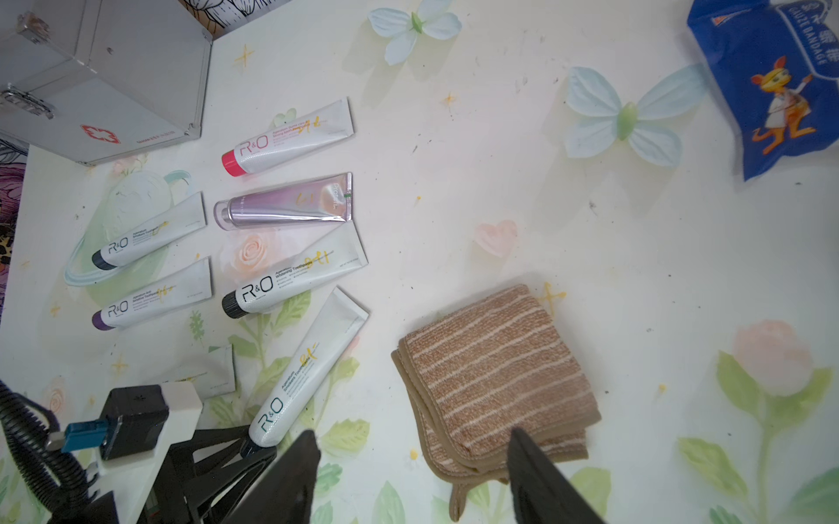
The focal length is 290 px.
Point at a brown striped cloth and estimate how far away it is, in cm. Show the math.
Pixel: (490, 372)
Endpoints: (418, 433), (575, 359)
Apparent size = √((575 - 418)² + (433 - 359)²) = 174 px
True size ≈ 13.8 cm
Depth = focal length × true size / apparent size = 290 × 13.8 / 174 = 23.0 cm
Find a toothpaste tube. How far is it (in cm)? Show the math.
Pixel: (321, 128)
Endpoints: (225, 168), (350, 115)
Apparent size = √((350 - 225)² + (168 - 115)²) = 136 px
True size ≈ 16.9 cm
Depth = focal length × true size / apparent size = 290 × 16.9 / 136 = 36.0 cm
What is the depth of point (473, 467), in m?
0.225
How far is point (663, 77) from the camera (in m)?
0.247
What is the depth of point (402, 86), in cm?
32.9
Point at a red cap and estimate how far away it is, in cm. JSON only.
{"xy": [228, 159], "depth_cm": 36.1}
